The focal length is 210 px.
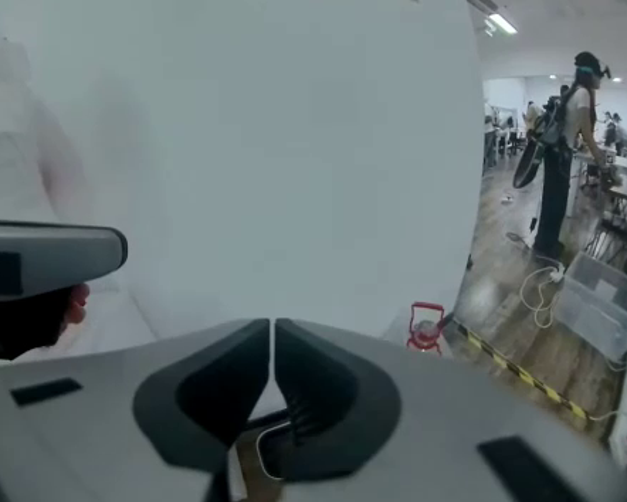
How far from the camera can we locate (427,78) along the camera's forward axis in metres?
0.450

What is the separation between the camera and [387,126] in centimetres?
45.1

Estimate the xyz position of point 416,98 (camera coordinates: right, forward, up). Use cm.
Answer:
(28.5, 45.7, 37.6)

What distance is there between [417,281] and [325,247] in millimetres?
472

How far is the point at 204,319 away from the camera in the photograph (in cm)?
44.5

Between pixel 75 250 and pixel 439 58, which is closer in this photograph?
pixel 75 250

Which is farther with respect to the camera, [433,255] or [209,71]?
[433,255]

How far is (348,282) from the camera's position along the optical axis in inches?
23.75

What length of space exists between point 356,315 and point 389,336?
18.6 cm

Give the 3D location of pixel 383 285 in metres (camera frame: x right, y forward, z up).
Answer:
(0.224, 0.692, -0.112)

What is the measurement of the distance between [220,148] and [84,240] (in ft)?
1.001

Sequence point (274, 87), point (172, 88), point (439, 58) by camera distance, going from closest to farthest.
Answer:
point (172, 88)
point (274, 87)
point (439, 58)

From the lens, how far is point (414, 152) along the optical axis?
52.4cm

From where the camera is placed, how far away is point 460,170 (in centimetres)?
66.5

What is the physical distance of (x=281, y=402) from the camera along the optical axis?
2.504 ft

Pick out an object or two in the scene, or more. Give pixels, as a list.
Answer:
- person (559,159)

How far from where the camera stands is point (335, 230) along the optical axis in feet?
1.645

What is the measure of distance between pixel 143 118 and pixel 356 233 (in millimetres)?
509
